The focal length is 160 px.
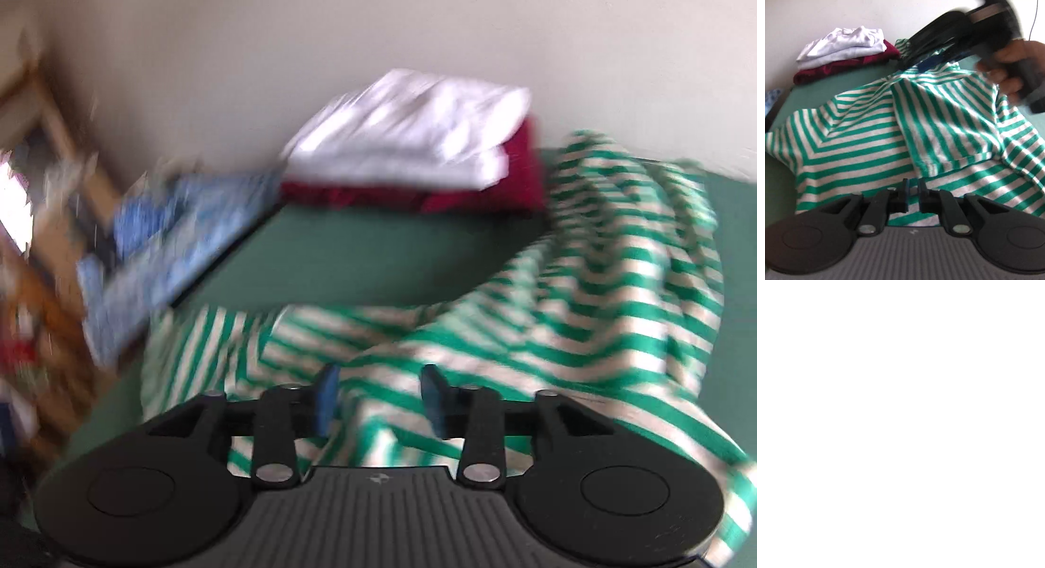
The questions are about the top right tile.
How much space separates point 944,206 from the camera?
2.99 inches

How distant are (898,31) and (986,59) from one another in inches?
18.45

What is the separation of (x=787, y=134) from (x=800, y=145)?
0.142ft

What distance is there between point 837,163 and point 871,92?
16.3cm

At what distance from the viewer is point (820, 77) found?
1.194 ft

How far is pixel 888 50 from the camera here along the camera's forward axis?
0.38 meters

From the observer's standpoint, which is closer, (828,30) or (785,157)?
(785,157)

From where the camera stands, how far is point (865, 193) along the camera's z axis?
15.7 cm

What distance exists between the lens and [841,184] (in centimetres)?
16.2

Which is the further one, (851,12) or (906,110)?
(851,12)

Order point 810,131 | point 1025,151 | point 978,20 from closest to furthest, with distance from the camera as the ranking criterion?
point 978,20
point 1025,151
point 810,131

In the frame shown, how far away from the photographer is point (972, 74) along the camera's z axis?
28.2 cm

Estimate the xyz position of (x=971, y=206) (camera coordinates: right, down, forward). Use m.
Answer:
(0.035, 0.036, 0.076)

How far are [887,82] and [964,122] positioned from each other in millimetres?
160

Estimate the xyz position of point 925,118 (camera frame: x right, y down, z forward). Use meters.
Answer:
(0.028, -0.030, 0.219)

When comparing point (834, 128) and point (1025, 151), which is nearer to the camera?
point (1025, 151)

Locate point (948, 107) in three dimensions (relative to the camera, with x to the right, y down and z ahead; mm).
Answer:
(61, -46, 219)

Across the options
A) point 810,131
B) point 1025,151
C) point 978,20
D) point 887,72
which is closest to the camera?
point 978,20

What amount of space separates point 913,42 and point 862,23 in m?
0.43

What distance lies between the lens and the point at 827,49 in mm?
323

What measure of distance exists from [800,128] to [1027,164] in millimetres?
332

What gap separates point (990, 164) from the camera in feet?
0.56

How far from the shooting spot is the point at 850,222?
6.8 centimetres
